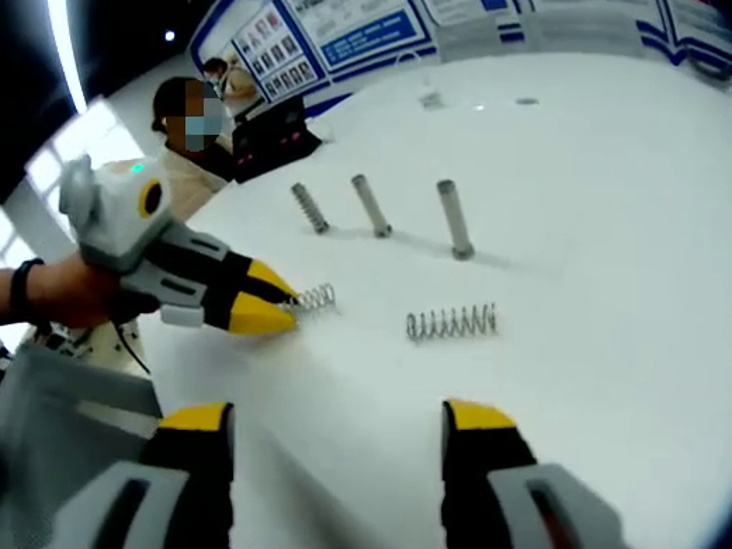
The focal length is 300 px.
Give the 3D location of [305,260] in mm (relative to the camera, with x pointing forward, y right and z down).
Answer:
(277, -58, -13)

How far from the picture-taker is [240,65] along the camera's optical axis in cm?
277.4

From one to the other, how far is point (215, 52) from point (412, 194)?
14.146 feet

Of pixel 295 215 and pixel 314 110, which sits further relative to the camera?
pixel 314 110

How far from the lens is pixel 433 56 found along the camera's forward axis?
5.763ft

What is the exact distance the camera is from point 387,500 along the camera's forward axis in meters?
0.109

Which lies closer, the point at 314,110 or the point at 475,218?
the point at 475,218

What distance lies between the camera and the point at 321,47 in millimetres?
2139

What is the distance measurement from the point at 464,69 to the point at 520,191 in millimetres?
702

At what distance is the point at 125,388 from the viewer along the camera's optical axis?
0.214m

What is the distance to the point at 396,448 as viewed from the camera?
0.418ft

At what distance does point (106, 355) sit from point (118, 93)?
3586 mm

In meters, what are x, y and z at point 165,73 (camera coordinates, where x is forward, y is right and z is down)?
(2.860, -2.923, -3.019)

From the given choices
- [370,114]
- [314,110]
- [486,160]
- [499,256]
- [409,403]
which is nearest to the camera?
[409,403]

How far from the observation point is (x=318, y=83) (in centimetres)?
255.0

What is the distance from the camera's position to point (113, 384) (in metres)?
0.204

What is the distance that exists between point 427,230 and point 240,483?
0.229 m

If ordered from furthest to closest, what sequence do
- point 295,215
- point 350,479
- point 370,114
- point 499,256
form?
point 370,114, point 295,215, point 499,256, point 350,479

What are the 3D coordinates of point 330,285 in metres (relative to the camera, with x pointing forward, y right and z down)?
(0.236, -0.028, 0.009)

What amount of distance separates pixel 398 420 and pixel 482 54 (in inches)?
78.44

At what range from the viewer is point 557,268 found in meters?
0.159

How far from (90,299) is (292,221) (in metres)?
0.251

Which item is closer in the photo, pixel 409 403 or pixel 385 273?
pixel 409 403
